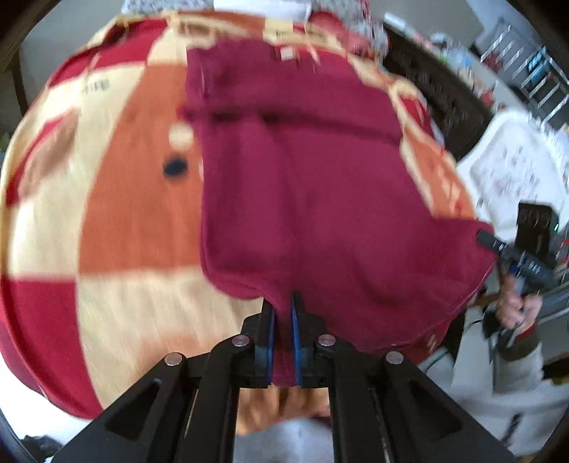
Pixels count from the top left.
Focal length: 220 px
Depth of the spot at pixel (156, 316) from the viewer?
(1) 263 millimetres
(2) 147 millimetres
2
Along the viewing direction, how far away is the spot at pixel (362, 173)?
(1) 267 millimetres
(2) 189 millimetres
1
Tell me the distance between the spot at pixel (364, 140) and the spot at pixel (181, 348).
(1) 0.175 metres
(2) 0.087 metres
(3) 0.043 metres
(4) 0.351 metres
4
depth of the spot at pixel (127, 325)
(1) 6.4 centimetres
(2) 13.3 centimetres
2
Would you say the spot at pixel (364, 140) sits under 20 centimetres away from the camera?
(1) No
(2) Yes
1
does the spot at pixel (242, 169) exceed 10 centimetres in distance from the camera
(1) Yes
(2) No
1
